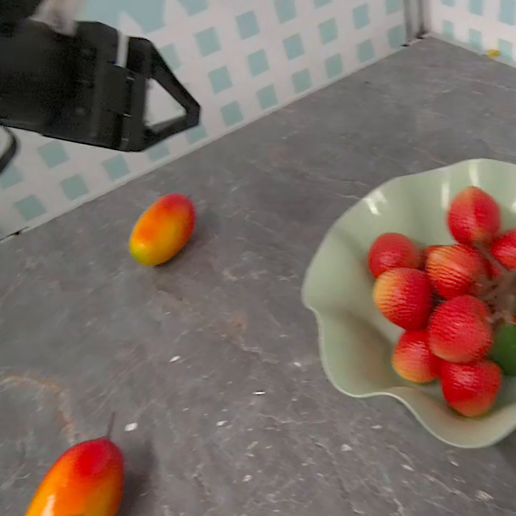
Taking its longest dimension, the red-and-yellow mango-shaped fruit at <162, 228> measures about 7.5 cm.
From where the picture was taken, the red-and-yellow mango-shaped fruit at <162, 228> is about 47.2 cm away.
